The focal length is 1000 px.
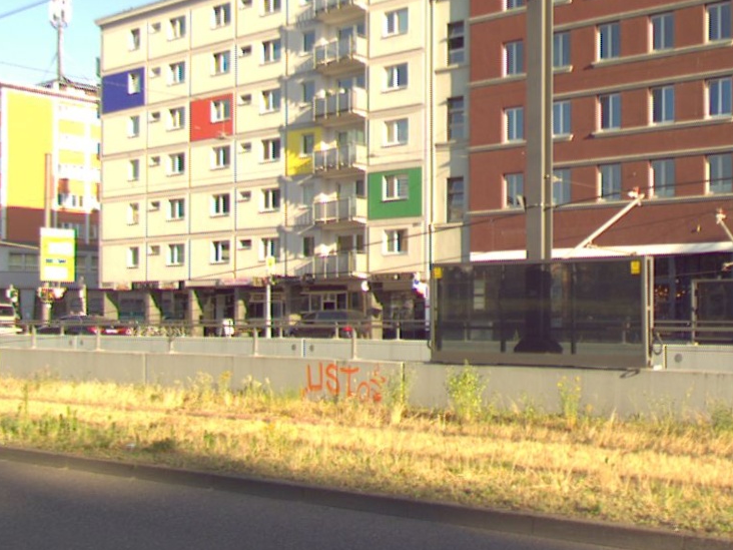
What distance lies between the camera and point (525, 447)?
9269mm

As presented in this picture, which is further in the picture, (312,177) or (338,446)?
(312,177)

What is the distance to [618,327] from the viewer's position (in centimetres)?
1096

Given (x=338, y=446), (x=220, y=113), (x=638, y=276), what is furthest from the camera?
(x=220, y=113)

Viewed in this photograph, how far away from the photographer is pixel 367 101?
53.7 metres

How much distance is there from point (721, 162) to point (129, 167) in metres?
41.4

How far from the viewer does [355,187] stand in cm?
5505

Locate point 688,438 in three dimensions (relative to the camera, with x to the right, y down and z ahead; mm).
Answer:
(3101, 1533, 9322)

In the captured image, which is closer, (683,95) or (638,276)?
(638,276)

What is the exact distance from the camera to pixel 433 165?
50.7m

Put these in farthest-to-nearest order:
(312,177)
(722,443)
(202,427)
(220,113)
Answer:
(220,113)
(312,177)
(202,427)
(722,443)

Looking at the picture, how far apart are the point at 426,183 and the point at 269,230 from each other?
1174 cm

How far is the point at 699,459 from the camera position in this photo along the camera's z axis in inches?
388

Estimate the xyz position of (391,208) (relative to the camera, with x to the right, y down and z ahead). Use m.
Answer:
(1.38, -3.34, 52.24)

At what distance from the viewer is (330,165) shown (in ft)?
178

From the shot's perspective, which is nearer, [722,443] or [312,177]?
[722,443]

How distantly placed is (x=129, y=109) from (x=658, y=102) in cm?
3850

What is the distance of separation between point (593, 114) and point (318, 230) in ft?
58.5

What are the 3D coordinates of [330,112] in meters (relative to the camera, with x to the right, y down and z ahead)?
(-1.79, -8.44, 54.24)

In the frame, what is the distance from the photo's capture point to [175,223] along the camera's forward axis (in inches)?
2555

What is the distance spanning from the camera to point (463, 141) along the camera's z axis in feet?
162

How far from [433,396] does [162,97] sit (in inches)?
2219

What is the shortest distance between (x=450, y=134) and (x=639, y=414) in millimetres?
40749
